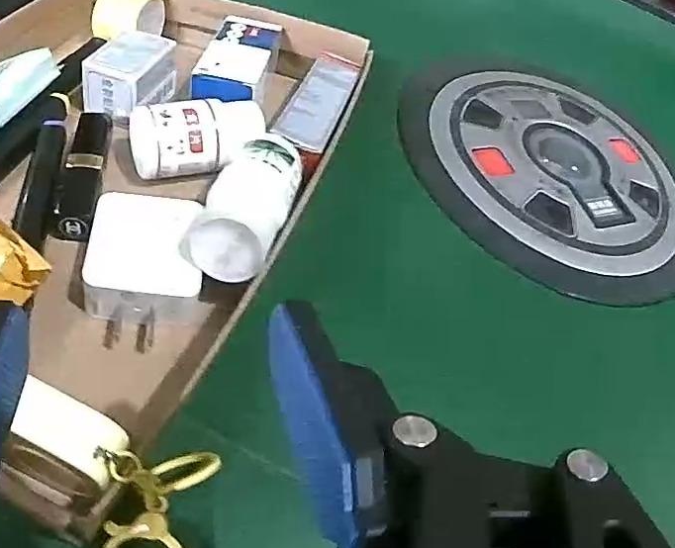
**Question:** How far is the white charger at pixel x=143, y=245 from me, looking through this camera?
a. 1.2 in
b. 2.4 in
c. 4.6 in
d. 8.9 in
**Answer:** d

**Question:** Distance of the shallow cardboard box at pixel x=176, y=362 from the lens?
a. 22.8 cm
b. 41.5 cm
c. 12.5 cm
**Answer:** a

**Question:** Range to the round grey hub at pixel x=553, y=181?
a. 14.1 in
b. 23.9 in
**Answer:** a

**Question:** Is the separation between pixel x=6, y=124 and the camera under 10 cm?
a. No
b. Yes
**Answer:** a

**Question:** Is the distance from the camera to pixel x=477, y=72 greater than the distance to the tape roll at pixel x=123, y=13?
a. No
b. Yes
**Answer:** b

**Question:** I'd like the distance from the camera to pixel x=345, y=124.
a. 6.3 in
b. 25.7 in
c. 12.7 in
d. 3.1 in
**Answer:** c

